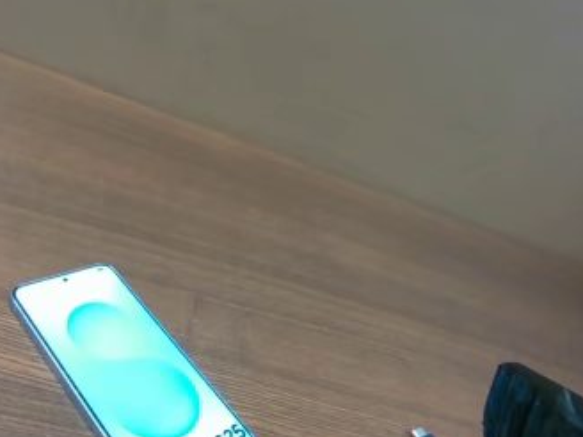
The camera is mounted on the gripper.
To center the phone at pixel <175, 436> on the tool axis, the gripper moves 0.02 m to the left and 0.16 m down.
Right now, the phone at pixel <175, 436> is 0.21 m from the gripper tips.
